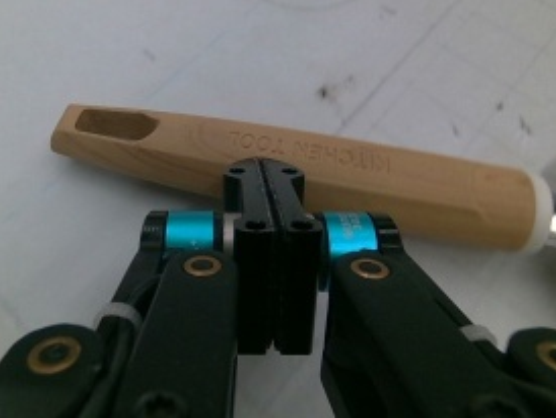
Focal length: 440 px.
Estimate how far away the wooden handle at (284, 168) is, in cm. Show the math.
Actual size: about 12.5 cm
Opposite edges: (58, 127), (549, 217)
Size in pixels = sqrt((549 - 58)^2 + (217 - 127)^2) = 499 px
Distance from the camera = focal length * actual size / size in pixels = 440 * 12.5 / 499 = 11.0 cm
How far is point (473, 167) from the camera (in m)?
0.108
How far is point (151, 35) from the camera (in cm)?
14.5
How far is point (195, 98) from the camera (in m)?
0.134
